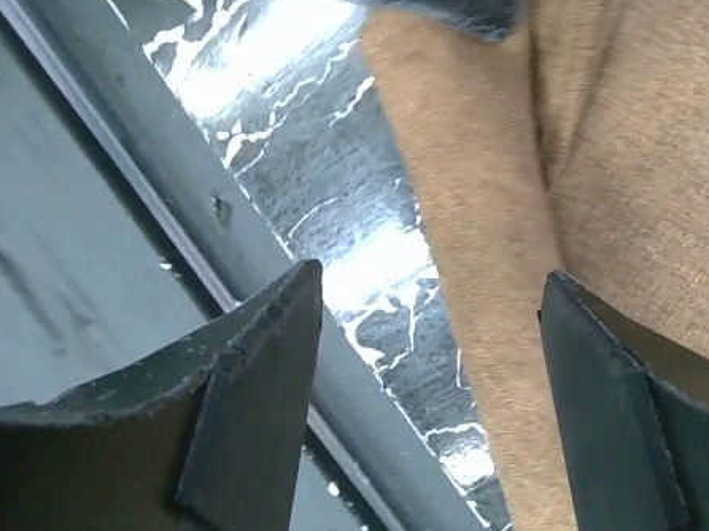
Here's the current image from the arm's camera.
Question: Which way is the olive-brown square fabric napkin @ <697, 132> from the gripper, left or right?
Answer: With the gripper as reference, the olive-brown square fabric napkin @ <697, 132> sits to the right.

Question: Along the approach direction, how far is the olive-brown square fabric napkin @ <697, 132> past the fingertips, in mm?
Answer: Along the tool axis, the olive-brown square fabric napkin @ <697, 132> sits beyond the tool tip by 66 mm.

